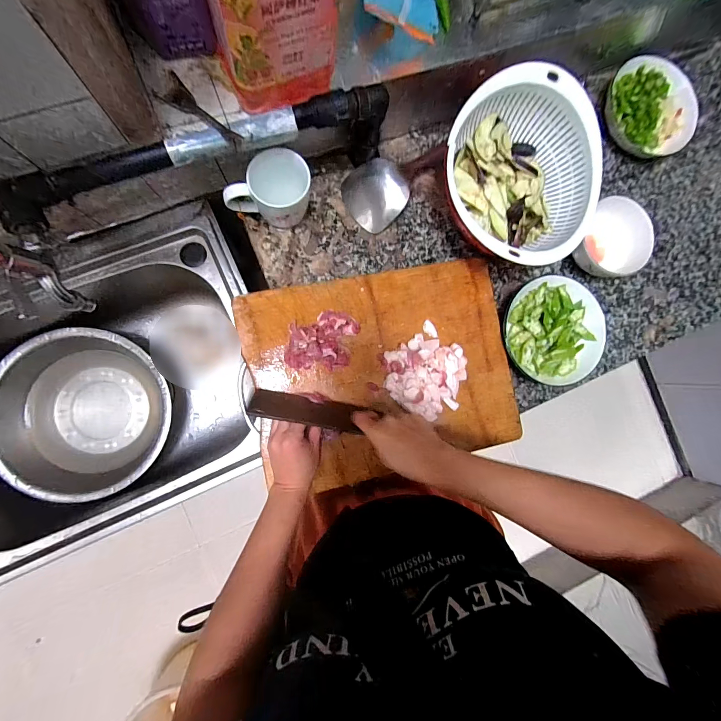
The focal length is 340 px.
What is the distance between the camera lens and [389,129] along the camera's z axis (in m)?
0.535

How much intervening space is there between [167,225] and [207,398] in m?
0.318

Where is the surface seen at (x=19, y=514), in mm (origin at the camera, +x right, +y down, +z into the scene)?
(-564, 254, 570)

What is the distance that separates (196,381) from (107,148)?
41.1 centimetres

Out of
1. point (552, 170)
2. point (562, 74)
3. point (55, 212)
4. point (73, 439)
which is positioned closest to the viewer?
point (55, 212)

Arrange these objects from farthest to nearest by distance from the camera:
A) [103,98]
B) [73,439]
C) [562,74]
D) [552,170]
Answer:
[73,439] → [552,170] → [562,74] → [103,98]

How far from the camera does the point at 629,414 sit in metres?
1.559

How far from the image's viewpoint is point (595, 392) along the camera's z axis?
5.587 ft

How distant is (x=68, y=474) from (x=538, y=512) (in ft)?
2.333

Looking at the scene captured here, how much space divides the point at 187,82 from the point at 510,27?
0.409m

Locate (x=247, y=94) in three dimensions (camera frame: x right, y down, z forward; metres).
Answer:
(-0.120, -0.282, 0.365)

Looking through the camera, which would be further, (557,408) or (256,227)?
(557,408)

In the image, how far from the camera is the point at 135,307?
0.639 metres

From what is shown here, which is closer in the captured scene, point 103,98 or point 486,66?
point 103,98

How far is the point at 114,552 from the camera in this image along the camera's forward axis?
130.1 cm

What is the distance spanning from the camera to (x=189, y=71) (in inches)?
15.02

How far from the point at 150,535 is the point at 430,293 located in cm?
149.7

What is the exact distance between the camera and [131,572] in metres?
1.325

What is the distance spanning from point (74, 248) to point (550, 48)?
28.51 inches

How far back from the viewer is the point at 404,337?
20.49 inches

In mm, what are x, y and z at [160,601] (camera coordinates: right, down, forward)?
(-781, 941, 1341)

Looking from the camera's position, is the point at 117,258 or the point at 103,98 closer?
the point at 103,98

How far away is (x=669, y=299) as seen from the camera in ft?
2.004
